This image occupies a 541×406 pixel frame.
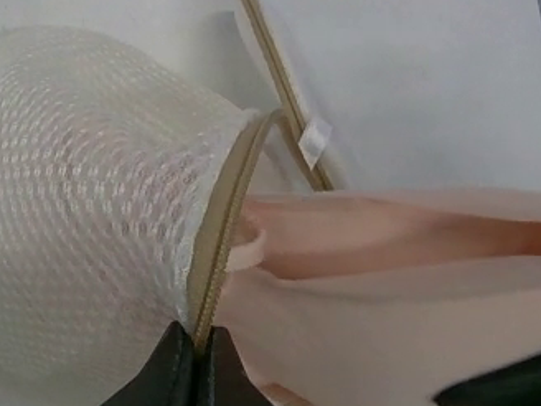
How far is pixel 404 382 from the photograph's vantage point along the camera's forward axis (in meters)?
0.175

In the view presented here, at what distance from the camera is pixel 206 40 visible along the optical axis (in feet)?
1.177

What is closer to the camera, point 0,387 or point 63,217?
point 63,217

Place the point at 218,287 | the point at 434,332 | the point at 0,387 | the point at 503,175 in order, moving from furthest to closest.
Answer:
the point at 503,175, the point at 0,387, the point at 434,332, the point at 218,287

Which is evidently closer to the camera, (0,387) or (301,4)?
(0,387)

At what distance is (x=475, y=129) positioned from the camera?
1.820ft

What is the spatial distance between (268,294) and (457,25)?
44.8 cm

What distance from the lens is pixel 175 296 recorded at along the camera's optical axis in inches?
5.74

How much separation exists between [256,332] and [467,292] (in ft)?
0.184

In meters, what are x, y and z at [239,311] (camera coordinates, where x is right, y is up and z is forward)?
(-0.008, -0.029, 0.174)

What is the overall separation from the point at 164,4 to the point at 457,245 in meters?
0.229

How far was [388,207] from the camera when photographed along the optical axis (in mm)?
171

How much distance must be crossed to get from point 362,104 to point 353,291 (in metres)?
0.297

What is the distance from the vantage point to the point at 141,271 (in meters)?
0.164

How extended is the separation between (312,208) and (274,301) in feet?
0.087

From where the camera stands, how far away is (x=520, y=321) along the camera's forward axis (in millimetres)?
165

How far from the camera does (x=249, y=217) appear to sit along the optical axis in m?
0.173

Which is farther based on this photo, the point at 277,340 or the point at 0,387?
the point at 0,387

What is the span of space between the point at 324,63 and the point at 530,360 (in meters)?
0.290

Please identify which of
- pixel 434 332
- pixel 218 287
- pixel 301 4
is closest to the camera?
pixel 218 287

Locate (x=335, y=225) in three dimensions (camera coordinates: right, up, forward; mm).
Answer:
(17, -6, 173)

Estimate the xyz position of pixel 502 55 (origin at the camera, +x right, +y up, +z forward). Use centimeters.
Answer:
(20.7, 13.1, 60.5)

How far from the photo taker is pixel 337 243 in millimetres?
174
